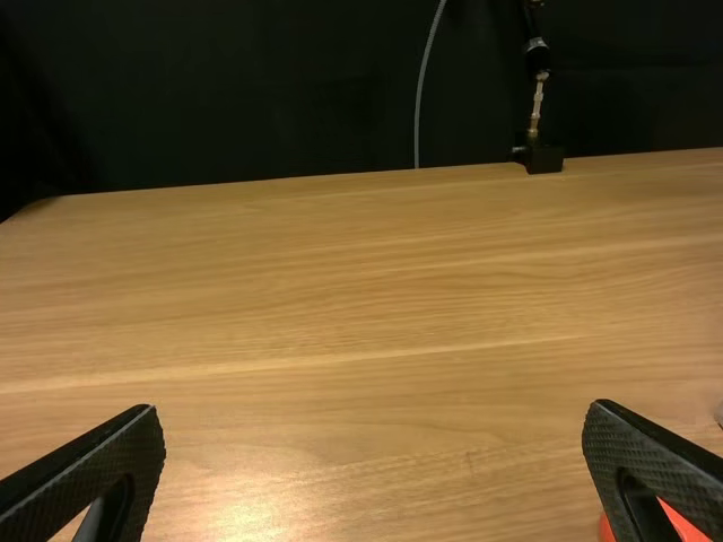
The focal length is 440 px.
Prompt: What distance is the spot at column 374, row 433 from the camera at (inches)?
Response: Approx. 10.2 in

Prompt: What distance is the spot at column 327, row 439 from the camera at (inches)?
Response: Approx. 10.0 in

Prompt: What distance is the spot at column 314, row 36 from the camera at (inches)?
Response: Approx. 23.4 in

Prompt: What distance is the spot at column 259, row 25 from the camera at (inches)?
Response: Approx. 22.9 in

